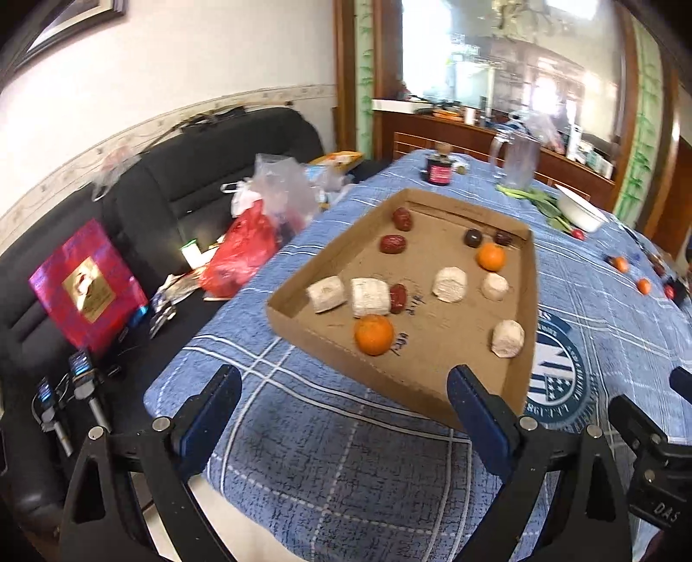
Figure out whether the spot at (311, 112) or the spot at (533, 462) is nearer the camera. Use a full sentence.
In the depth comparison of the spot at (533, 462) and the spot at (311, 112), the closer one is the spot at (533, 462).
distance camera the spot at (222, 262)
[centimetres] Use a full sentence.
The spot at (222, 262) is at a depth of 64.4 cm.
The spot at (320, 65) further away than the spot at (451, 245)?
Yes.
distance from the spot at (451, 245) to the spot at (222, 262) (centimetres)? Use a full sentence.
The distance from the spot at (451, 245) to the spot at (222, 262) is 56.2 cm.
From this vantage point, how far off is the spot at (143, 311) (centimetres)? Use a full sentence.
The camera sees the spot at (143, 311) at a depth of 65.2 cm.
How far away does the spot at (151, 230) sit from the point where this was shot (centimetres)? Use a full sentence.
The spot at (151, 230) is at a depth of 72.7 cm.
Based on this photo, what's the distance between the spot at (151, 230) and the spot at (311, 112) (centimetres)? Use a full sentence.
Between the spot at (151, 230) and the spot at (311, 112), the distance is 118.0 cm.
